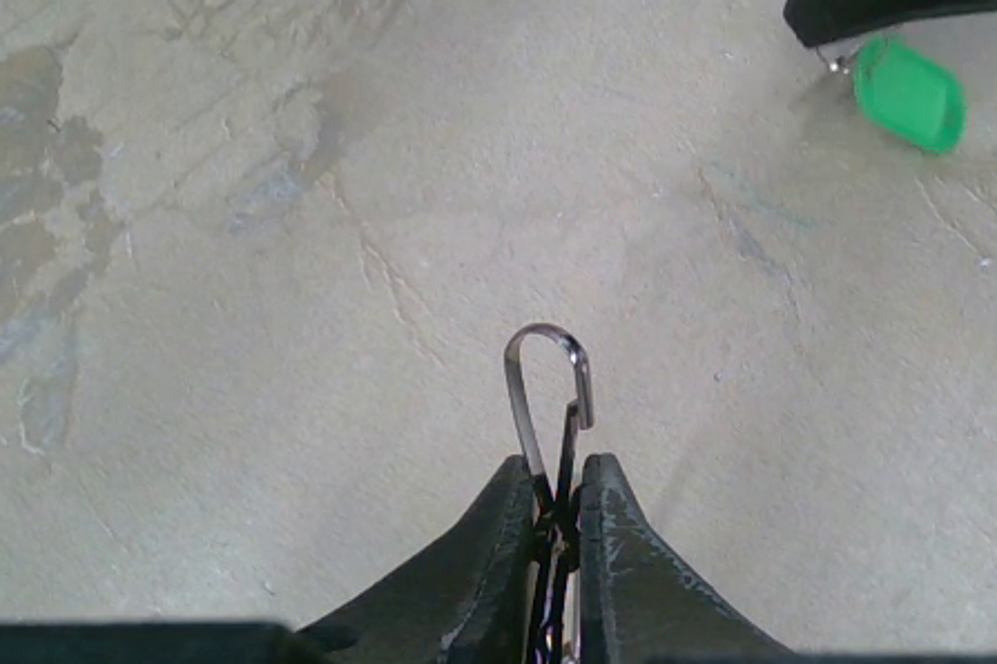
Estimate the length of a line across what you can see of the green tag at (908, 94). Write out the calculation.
Physical span: about 2.2 cm
Edges: (887, 128), (931, 60)
Apparent span = sqrt((931 - 887)^2 + (128 - 60)^2) = 81 px
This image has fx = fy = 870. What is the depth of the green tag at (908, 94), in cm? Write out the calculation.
Depth = focal length * physical span / apparent span = 870 * 2.2 / 81 = 23.6 cm
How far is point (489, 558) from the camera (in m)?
0.099
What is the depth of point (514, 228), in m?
0.236
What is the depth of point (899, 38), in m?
0.250
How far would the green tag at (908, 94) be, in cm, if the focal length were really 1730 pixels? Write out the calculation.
Depth = focal length * physical span / apparent span = 1730 * 2.2 / 81 = 47.0 cm
